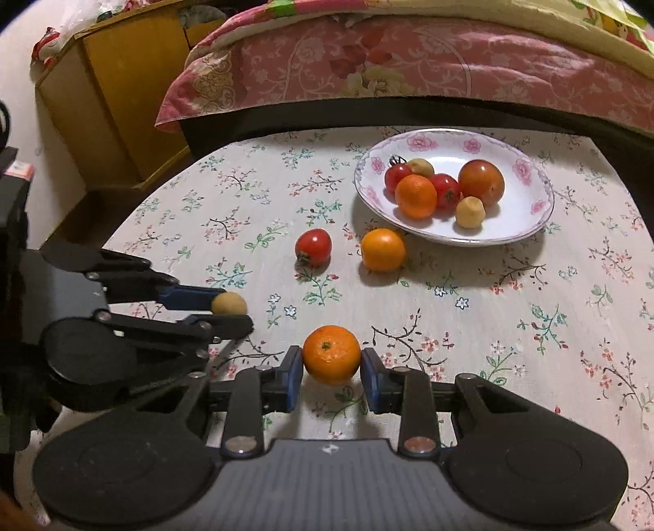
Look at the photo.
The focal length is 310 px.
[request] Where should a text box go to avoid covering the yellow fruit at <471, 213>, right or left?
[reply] Left
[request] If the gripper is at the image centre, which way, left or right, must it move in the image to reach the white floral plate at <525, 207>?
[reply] Right
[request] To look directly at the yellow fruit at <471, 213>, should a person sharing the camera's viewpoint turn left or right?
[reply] Right
